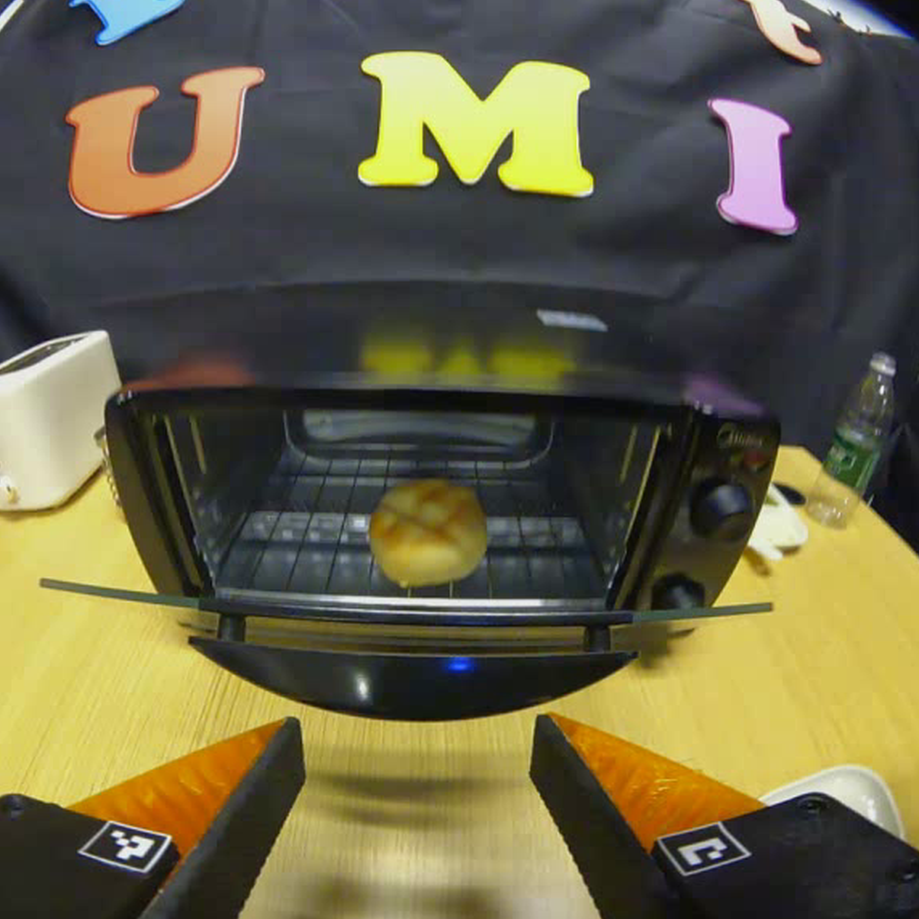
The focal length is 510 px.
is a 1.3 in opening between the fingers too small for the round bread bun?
yes
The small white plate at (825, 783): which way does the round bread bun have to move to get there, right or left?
right
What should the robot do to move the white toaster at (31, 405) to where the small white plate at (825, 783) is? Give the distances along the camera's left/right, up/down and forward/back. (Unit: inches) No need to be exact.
right 23 in; down 11 in; back 7 in
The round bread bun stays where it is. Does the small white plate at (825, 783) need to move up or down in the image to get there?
up
